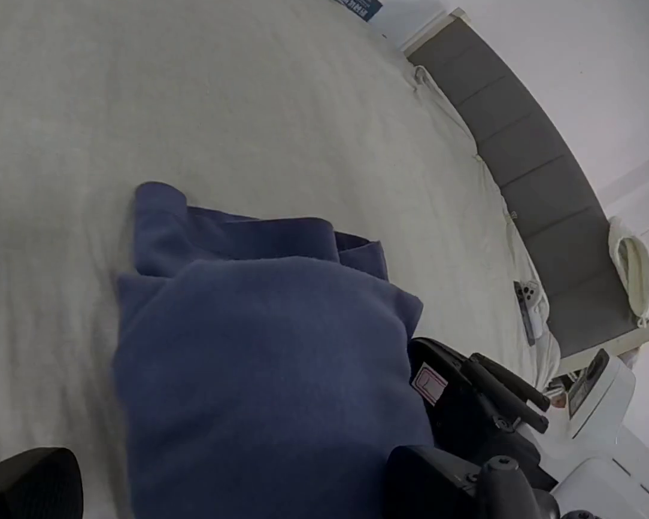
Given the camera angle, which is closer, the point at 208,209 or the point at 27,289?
the point at 27,289

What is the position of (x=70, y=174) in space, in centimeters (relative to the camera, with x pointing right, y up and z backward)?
(-10.3, 3.9, -11.1)

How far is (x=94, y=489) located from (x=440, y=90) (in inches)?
50.58

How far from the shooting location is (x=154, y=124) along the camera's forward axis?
0.516 feet

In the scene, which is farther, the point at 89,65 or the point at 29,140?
the point at 89,65

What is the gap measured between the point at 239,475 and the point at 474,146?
107.4cm

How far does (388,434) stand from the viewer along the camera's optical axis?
0.366 feet

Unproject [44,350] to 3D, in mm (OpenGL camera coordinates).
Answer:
(-90, -29, -81)

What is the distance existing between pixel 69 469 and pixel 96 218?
3.76 inches

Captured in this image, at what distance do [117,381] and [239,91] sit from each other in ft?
0.71

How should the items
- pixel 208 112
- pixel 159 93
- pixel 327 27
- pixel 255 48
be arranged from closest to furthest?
pixel 159 93 → pixel 208 112 → pixel 255 48 → pixel 327 27

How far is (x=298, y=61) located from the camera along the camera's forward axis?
0.35m

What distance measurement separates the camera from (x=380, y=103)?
1.630 ft

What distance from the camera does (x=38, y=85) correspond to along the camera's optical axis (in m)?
0.11

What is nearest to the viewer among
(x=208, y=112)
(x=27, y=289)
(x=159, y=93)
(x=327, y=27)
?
(x=27, y=289)

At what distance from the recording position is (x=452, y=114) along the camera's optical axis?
0.97 metres

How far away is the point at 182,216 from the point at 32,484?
12.4 centimetres

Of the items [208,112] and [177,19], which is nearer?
[208,112]

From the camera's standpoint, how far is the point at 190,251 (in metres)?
0.14

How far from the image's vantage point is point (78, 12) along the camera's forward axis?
0.482 feet

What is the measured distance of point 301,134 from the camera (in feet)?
0.88

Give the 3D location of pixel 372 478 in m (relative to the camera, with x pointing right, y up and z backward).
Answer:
(0.020, -0.071, -0.098)

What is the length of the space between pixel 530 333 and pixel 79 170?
34.07 inches
